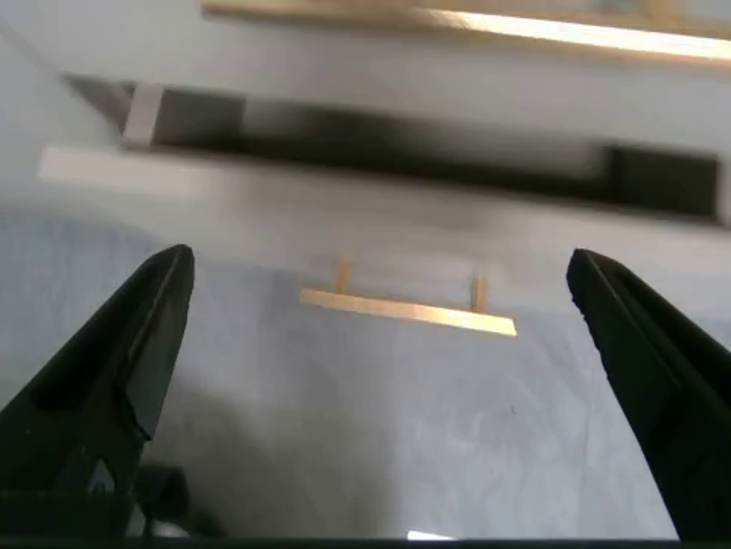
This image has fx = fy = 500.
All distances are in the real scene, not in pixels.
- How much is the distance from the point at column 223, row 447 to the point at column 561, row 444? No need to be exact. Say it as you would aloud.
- fifty-one centimetres
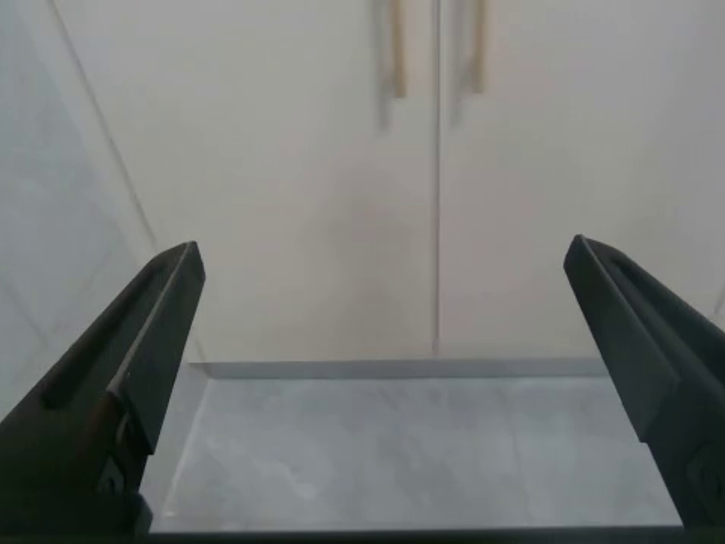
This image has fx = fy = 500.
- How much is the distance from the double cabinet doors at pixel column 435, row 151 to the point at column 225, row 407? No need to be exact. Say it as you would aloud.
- sixty-two centimetres
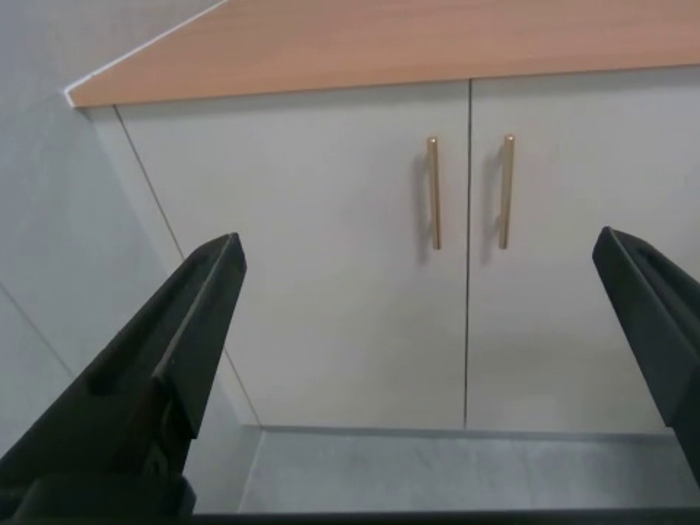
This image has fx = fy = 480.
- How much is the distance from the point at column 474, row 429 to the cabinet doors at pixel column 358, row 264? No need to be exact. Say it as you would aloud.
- forty-five centimetres
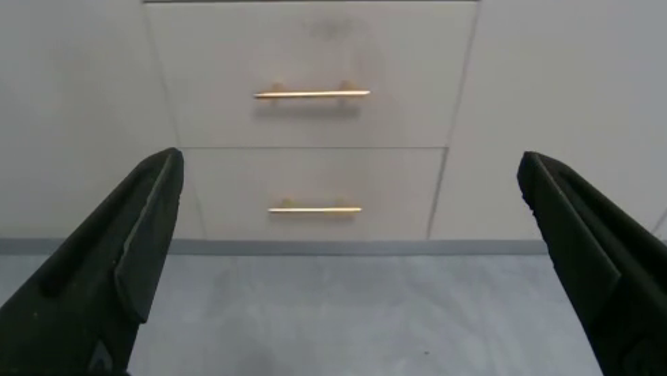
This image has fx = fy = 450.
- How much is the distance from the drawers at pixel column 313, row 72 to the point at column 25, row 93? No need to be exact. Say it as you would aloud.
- forty-two centimetres
